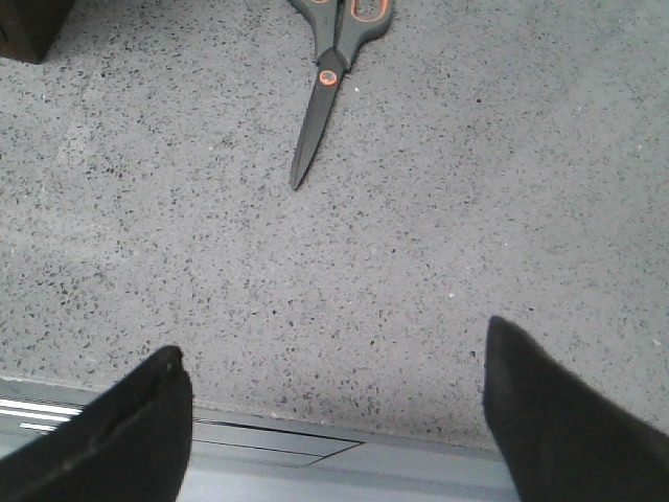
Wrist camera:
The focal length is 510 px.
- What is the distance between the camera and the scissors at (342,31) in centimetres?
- Approximately 34.0cm.
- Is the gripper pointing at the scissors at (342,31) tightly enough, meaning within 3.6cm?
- No
